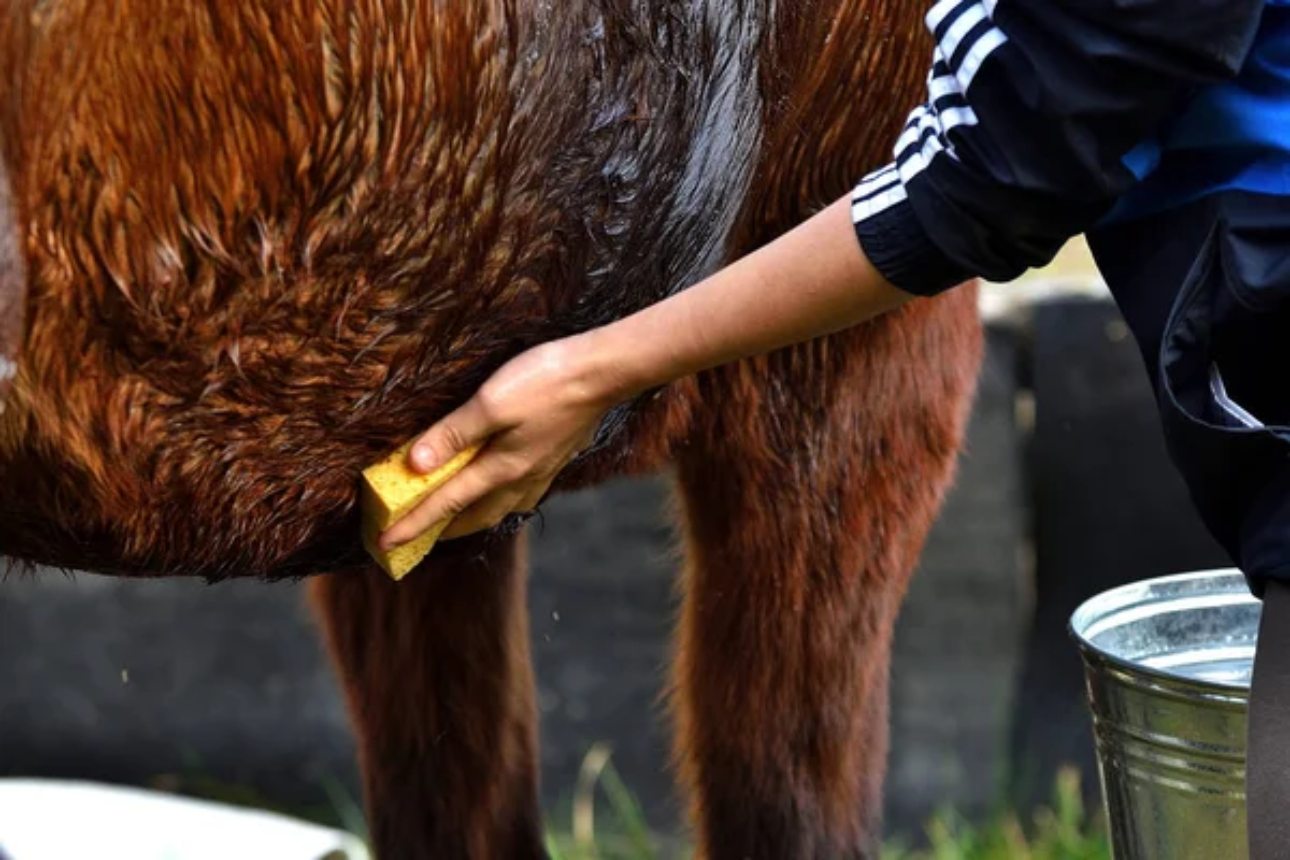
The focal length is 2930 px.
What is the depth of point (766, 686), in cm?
222.4
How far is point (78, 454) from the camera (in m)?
1.589
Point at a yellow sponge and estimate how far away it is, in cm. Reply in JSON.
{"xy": [400, 502], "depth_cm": 170.4}
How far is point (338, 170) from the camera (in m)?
1.607
